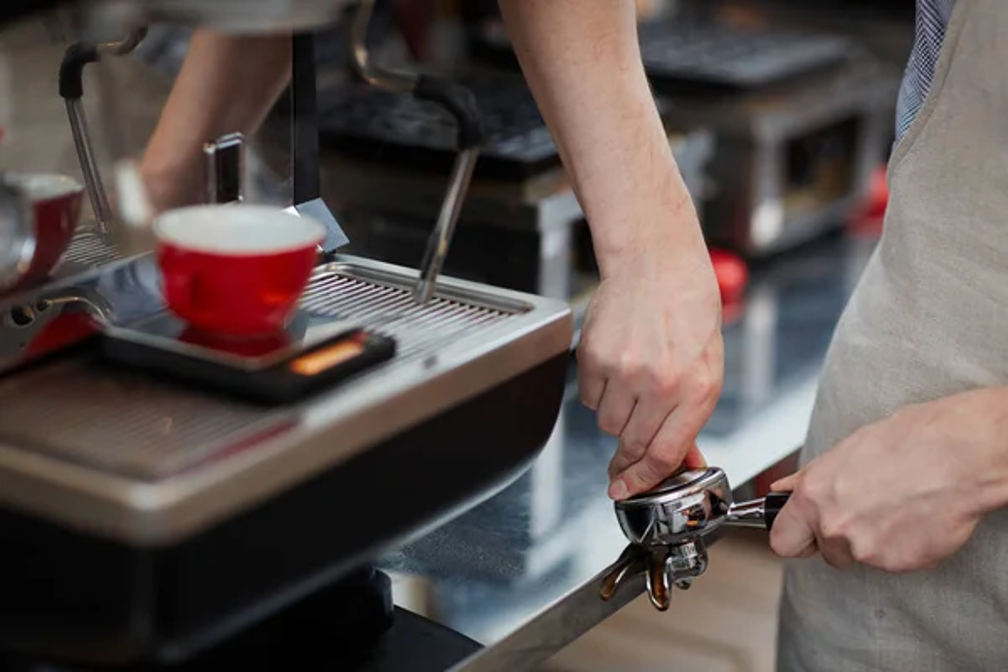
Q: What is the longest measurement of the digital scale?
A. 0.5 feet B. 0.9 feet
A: A. 0.5 feet
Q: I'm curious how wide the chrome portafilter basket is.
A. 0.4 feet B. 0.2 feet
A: B. 0.2 feet
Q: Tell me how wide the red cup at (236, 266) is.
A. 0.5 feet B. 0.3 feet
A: B. 0.3 feet
